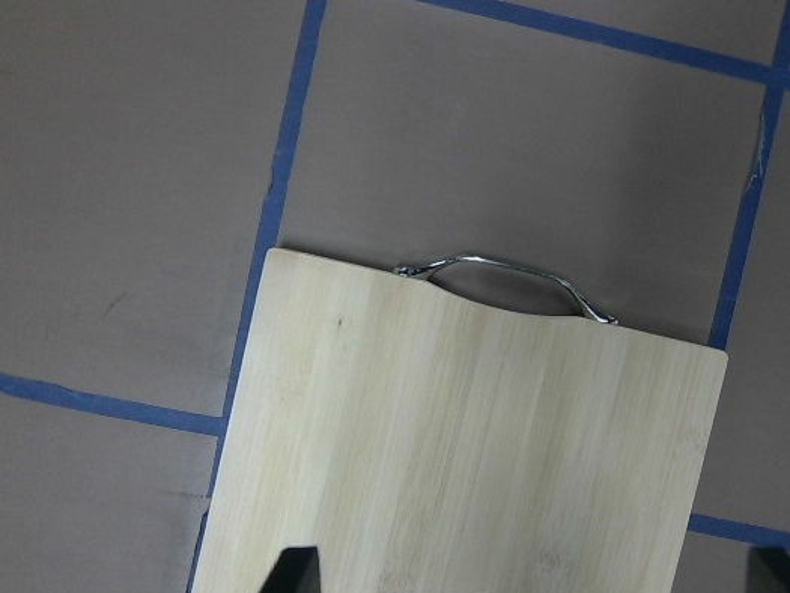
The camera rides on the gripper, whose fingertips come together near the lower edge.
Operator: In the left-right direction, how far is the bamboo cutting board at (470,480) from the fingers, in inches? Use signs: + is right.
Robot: -0.6
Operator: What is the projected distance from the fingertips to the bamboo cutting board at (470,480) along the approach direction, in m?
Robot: 0.194
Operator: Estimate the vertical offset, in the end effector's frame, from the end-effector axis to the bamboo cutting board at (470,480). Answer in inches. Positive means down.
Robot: 1.9
